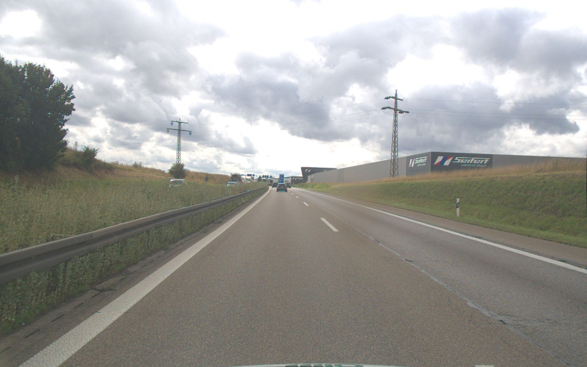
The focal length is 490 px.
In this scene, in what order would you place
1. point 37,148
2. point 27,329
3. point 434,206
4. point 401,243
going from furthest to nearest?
1. point 37,148
2. point 434,206
3. point 401,243
4. point 27,329

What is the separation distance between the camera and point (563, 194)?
2060 cm

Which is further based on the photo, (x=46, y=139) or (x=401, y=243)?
(x=46, y=139)

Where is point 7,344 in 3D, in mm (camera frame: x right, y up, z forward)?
(-2819, -1511, 4783)

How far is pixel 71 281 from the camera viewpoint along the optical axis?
6246mm

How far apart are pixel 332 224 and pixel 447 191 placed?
18858 millimetres

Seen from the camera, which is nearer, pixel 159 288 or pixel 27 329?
pixel 27 329

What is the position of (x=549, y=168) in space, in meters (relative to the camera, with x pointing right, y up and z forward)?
(13.58, 0.61, 26.63)

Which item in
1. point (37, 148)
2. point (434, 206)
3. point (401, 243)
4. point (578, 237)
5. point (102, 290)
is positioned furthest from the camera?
point (37, 148)

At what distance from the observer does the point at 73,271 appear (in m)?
6.40

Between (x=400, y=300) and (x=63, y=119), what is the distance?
41.6m

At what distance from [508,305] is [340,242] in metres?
6.86

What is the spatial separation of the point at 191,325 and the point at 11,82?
1482 inches

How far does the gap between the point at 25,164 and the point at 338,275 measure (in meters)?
38.8

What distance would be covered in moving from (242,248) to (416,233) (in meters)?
6.28

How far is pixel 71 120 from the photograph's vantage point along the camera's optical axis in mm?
44240

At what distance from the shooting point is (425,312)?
5.97m

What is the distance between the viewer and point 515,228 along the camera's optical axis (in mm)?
17766

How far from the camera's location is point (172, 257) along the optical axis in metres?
10.0

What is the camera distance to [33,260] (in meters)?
5.46

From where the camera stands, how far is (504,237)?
1486 cm

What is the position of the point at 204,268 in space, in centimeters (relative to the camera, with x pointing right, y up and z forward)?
(-166, -150, 878)

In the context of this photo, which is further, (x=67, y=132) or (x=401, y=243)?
(x=67, y=132)
